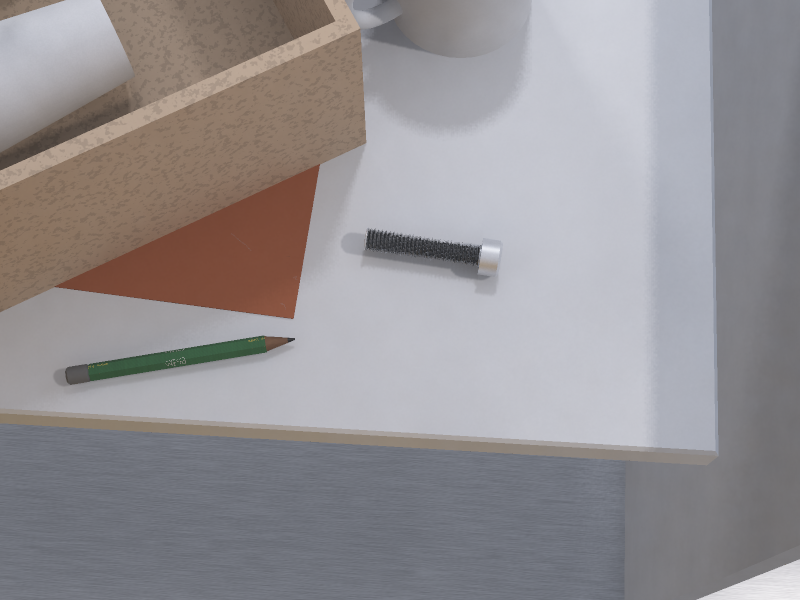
| the pencil near x=173, y=358 depth (from camera) | 0.64 m. |
| the bolt near x=439, y=249 z distance from camera | 0.66 m. |
| sensor-to-point x=624, y=583 distance | 1.50 m. |
